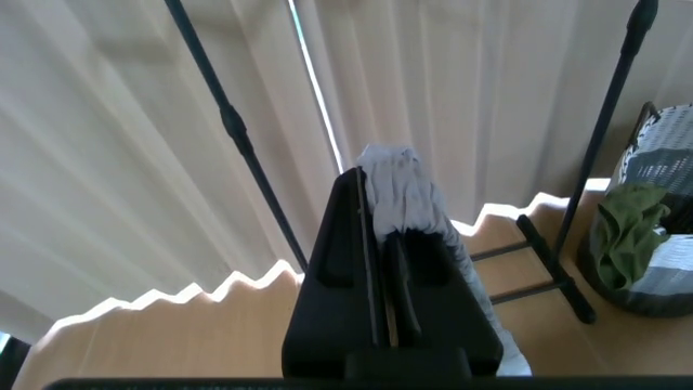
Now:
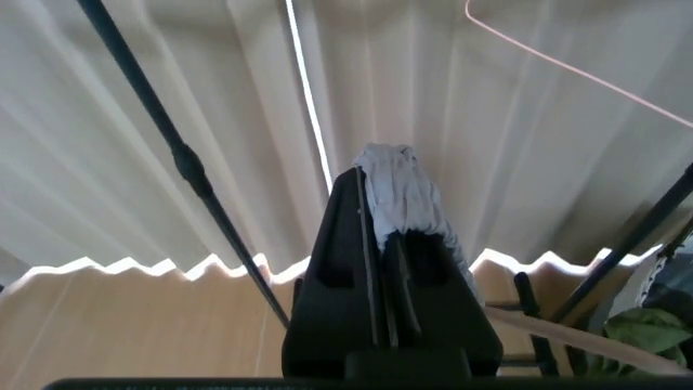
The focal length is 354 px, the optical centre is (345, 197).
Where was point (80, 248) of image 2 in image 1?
[106, 286]
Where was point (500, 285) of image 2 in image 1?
[506, 232]
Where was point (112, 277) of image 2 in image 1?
[139, 313]
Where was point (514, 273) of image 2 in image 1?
[516, 218]
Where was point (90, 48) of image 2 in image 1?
[121, 63]
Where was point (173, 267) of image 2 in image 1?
[199, 290]
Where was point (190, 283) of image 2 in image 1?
[216, 304]
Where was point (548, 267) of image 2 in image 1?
[543, 207]
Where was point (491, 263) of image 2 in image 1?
[493, 217]
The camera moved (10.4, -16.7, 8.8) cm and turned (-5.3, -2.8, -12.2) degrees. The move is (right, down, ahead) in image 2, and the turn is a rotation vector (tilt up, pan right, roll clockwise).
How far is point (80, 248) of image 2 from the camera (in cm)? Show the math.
In image 1: (106, 286)
Lens distortion: small
Without the rotation = (106, 286) rotated by (5.3, 2.8, 12.2) degrees = (124, 202)
Shift in y = 202 - 248 = -46 px
Pixels from centre = 202 - 197 = 5 px
Depth = (focal length × move down - pixels from centre × move ahead) / shift = (354 × (-16.7) - 5 × 8.8) / (-46) = (-5911.8 - 44) / (-46) = -5955.8 / (-46) = 129.5 cm
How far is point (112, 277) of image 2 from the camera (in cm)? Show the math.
In image 1: (139, 313)
Lens distortion: small
Without the rotation = (139, 313) rotated by (5.3, 2.8, 12.2) degrees = (150, 234)
Shift in y = 234 - 277 = -43 px
Pixels from centre = 234 - 197 = 37 px
Depth = (focal length × move down - pixels from centre × move ahead) / shift = (354 × (-16.7) - 37 × 8.8) / (-43) = (-5911.8 - 325.6) / (-43) = -6237.4 / (-43) = 145.1 cm
